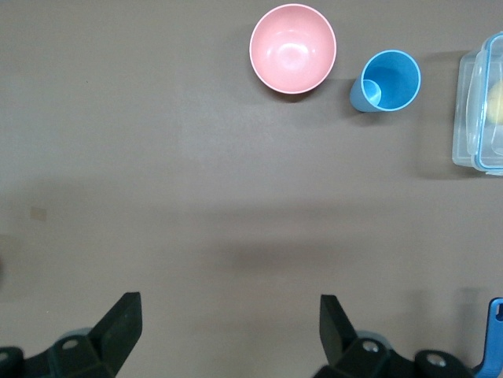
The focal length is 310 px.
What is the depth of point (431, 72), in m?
0.520
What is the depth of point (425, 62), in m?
0.519
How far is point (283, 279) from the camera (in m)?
0.569
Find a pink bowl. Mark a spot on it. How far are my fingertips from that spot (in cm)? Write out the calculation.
Where the fingertips would meet: pixel (233, 301), depth ≈ 16.4 cm
Pink bowl: pixel (292, 42), depth ≈ 50.8 cm
Forward = object depth - fingertip depth = 50.8 - 16.4 = 34.4 cm
Right of the fingertips ≈ 7.7 cm
Down from the fingertips ≈ -30.7 cm
Straight-line distance = sqrt(forward^2 + right^2 + down^2) = sqrt(34.4^2 + 7.7^2 + (-30.7)^2) = 46.7 cm
